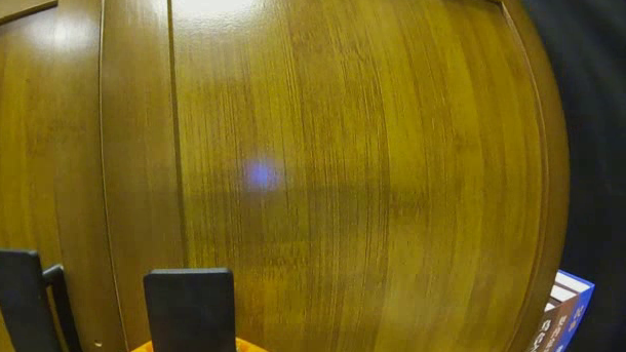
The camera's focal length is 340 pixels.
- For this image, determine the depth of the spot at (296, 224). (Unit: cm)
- 14.4 cm
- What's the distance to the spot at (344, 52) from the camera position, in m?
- 0.148 m
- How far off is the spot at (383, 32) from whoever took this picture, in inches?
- 6.0 in
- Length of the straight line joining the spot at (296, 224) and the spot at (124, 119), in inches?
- 3.6 in
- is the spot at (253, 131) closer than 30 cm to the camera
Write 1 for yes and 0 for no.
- 1
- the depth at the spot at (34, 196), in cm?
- 11.7 cm
